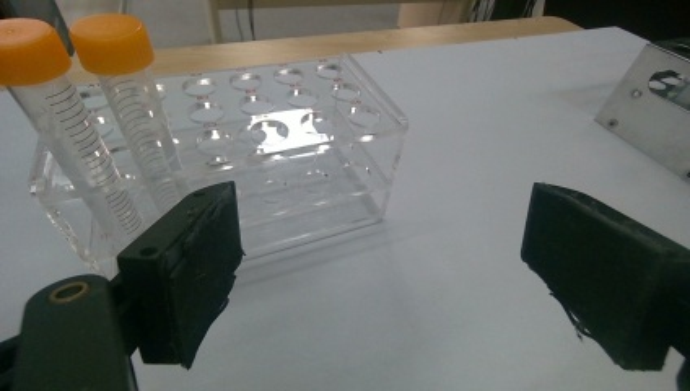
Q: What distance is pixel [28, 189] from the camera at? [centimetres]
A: Estimated at 21.5 centimetres.
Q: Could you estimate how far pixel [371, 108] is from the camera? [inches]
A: Somewhere near 7.1 inches.
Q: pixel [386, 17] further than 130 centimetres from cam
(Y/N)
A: Y
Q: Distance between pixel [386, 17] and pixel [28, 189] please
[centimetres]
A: About 247.1 centimetres.
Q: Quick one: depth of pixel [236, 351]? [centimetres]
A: Close to 16.1 centimetres.
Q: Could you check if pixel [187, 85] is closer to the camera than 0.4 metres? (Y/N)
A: Y
